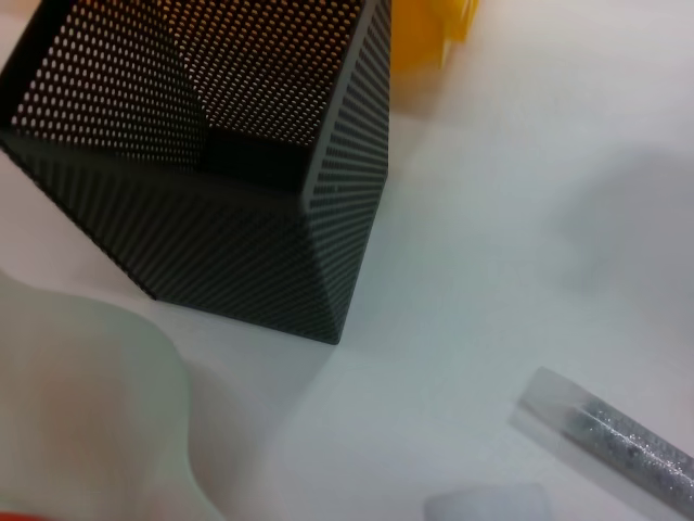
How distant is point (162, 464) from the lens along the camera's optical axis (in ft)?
0.56

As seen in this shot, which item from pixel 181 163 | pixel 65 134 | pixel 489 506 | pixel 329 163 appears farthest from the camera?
pixel 181 163

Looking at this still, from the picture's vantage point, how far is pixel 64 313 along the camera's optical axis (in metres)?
0.18

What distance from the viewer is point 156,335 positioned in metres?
0.18

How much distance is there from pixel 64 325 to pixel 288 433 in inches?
3.09

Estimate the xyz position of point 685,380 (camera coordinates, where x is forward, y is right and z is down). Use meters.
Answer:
(0.216, 0.112, 0.038)

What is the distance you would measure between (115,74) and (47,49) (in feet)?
0.10

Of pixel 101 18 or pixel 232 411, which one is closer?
pixel 101 18

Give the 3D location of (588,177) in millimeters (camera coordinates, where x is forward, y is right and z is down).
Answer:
(249, 93, -32)

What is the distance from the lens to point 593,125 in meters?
0.26

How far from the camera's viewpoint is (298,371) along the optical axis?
22.6 centimetres

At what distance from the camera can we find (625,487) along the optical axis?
8.01 inches

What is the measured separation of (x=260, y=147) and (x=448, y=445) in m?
0.13

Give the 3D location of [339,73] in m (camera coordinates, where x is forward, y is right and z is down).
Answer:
(0.140, 0.000, -0.040)

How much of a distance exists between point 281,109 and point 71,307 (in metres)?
0.10

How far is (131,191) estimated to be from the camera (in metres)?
0.15

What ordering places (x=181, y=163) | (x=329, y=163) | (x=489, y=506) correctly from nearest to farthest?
(x=329, y=163)
(x=489, y=506)
(x=181, y=163)

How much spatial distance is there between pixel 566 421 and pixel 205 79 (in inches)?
6.48

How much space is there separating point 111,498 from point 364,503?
0.251 ft

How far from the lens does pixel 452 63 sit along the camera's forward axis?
0.896 ft

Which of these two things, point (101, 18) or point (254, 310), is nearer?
point (101, 18)

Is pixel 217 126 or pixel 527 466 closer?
pixel 527 466

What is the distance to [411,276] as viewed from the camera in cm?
23.7
